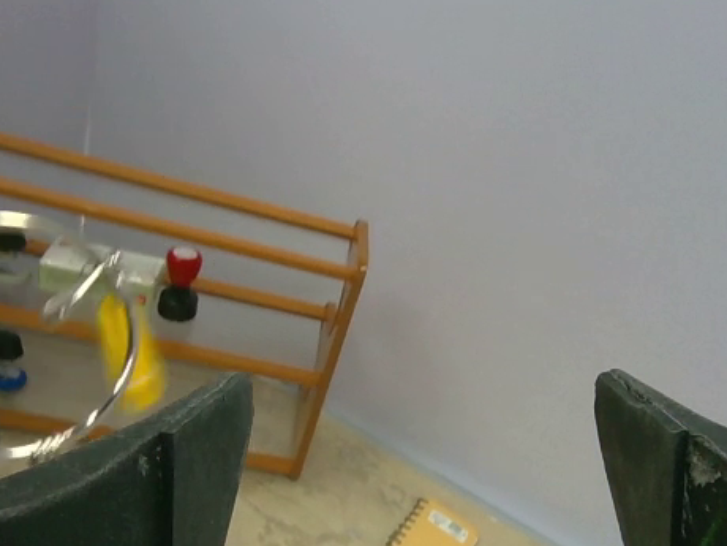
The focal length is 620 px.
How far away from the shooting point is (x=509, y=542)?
2.418 feet

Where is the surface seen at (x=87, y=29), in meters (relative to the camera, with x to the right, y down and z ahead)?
(-0.350, -0.309, 0.850)

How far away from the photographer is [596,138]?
0.613 meters

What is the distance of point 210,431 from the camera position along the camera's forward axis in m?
0.123

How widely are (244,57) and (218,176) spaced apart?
0.515ft

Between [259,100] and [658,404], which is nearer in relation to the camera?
[658,404]

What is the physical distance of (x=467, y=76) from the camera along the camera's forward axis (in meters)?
0.659

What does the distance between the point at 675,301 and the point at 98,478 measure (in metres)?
0.644

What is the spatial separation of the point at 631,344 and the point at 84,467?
0.656m

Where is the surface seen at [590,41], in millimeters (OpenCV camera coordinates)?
(219, -222, 592)

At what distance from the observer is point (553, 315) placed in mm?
687

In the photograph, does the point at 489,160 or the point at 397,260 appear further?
the point at 397,260

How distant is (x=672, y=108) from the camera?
572 millimetres

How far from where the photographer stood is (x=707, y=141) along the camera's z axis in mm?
564

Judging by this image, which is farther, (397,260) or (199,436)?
(397,260)

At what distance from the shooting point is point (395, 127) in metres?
0.713

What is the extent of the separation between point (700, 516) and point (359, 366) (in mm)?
760
